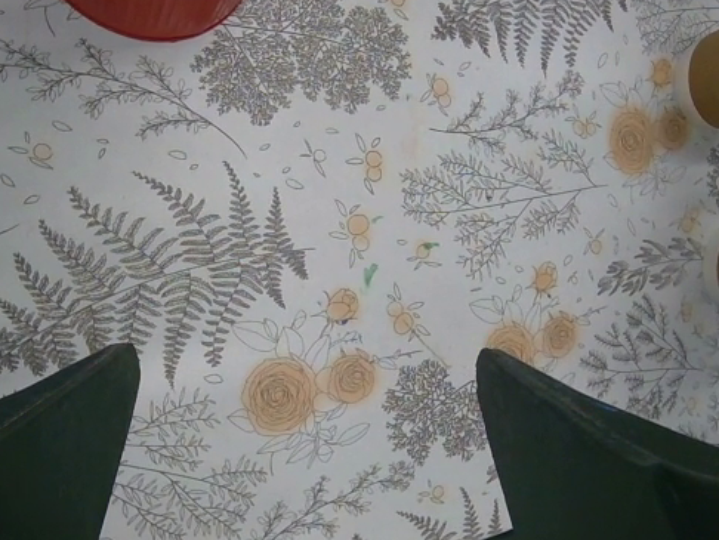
more remote of point column 468, row 277 and point column 653, row 290:
Point column 653, row 290
depth to point column 591, row 119:
38.9 cm
sensor-to-point column 512, row 231 distance:
36.0 cm
